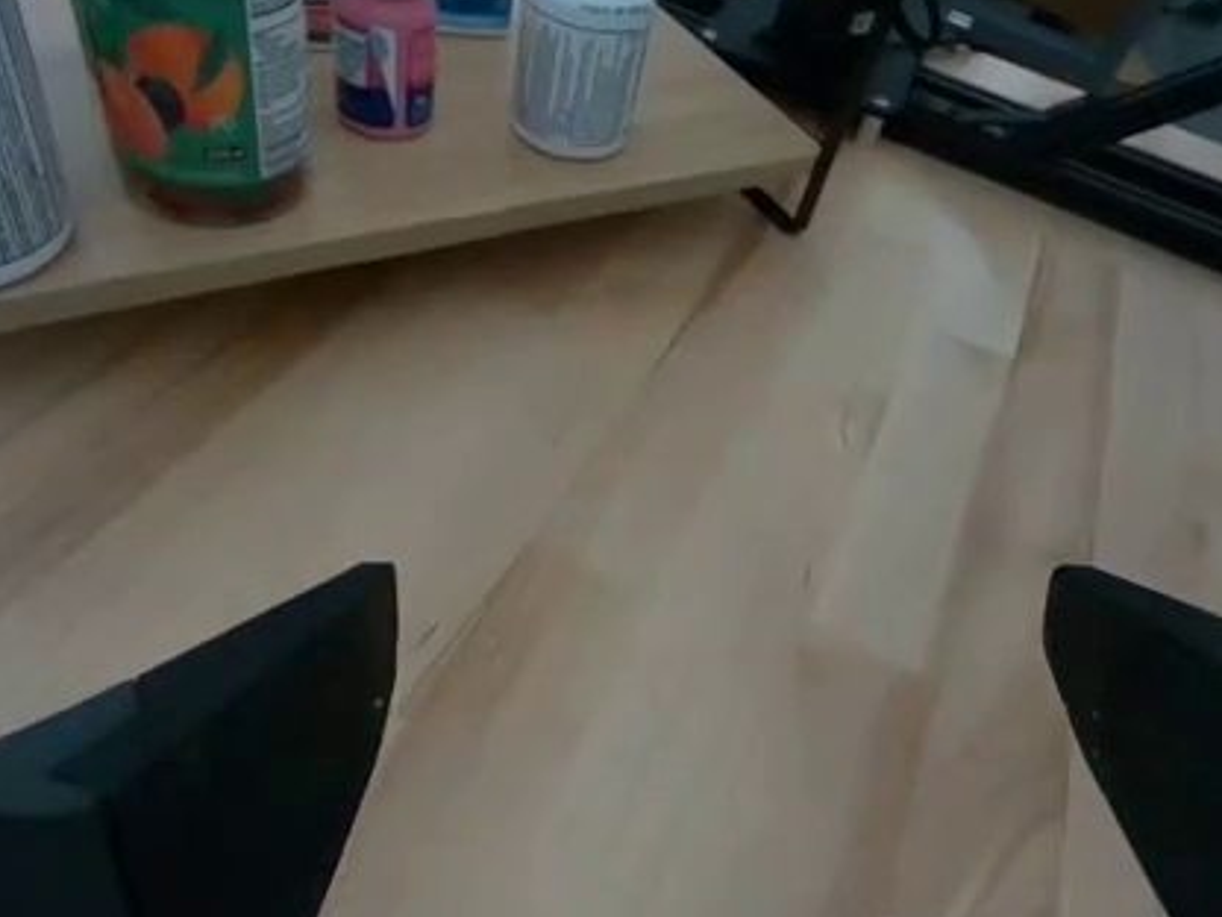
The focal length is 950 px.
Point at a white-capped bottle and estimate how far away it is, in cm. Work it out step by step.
Pixel: (591, 10)
Edge pixels: (520, 28), (646, 38)
Apparent size = √((646 - 520)² + (38 - 28)²) = 126 px
Real size ≈ 4.8 cm
Distance from the camera = focal length · real size / apparent size = 950 · 4.8 / 126 = 36.2 cm
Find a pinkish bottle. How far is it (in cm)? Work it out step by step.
Pixel: (383, 10)
Edge pixels: (336, 26), (436, 26)
Apparent size = 436 - 336 = 100 px
Real size ≈ 3.6 cm
Distance from the camera = focal length · real size / apparent size = 950 · 3.6 / 100 = 34.2 cm
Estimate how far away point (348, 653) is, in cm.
9.0
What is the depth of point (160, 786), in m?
0.062
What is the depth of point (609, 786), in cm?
26.5
